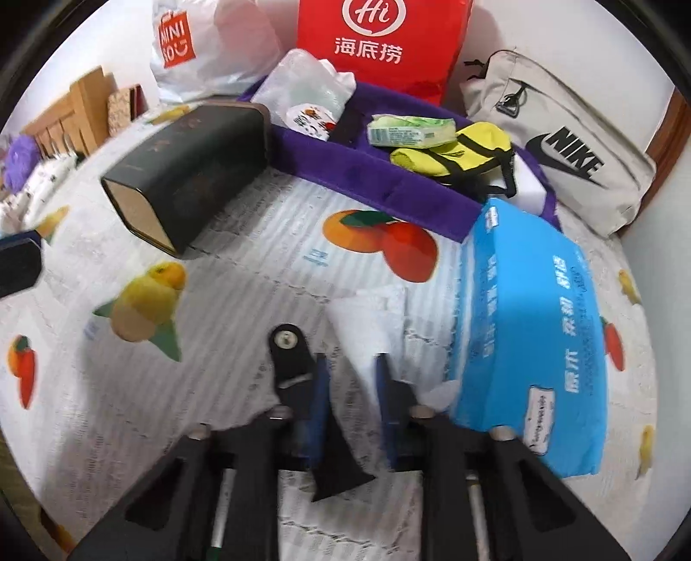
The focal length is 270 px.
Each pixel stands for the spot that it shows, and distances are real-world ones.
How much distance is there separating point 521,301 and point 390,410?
7.6 centimetres

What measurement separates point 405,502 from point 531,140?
0.400 metres

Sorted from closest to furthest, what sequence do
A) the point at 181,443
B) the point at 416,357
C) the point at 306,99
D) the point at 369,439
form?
the point at 181,443 < the point at 369,439 < the point at 416,357 < the point at 306,99

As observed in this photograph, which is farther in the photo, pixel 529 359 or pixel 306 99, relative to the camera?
pixel 306 99

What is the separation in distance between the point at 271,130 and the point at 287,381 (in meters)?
0.188

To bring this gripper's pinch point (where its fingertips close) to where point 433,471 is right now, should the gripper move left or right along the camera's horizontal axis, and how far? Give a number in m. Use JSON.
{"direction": "right", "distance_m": 0.020}

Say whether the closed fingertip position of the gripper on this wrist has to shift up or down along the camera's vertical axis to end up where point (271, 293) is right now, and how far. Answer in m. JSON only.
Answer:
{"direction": "up", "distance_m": 0.037}

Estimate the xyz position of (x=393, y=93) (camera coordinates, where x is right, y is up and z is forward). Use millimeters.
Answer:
(58, 271, 282)

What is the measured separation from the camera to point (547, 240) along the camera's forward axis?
0.126m

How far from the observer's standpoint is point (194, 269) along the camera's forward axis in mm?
153

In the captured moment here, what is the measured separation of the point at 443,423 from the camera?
0.074m

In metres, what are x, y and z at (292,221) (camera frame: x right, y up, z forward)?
(-0.042, 0.052, 0.183)

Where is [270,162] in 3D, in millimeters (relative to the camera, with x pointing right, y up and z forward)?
(-71, 116, 206)

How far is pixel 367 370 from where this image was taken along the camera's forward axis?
127 millimetres

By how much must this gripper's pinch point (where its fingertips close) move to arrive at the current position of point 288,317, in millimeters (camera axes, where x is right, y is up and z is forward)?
(-36, 23, 17)

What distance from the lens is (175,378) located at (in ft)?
0.383

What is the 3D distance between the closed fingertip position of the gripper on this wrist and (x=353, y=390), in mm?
13

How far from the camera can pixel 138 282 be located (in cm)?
14.1

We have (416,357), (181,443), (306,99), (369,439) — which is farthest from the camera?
(306,99)

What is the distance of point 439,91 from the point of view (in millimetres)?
269

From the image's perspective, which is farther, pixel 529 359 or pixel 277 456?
pixel 529 359

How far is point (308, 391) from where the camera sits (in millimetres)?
96

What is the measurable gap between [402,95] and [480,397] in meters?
0.362

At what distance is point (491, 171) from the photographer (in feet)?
0.606

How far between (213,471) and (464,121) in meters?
0.398

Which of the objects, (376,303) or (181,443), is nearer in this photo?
(181,443)

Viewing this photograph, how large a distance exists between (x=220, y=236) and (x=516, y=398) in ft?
0.640
